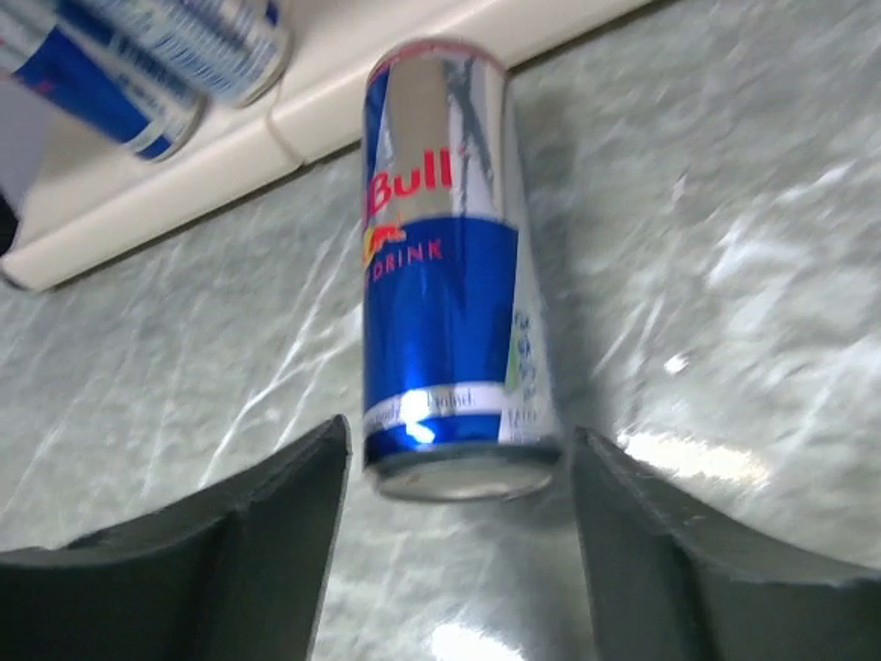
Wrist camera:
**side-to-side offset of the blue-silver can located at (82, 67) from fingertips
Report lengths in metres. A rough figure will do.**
About 0.17 metres to the left.

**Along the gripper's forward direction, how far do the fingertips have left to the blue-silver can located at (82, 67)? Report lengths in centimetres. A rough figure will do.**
Still 18 centimetres.

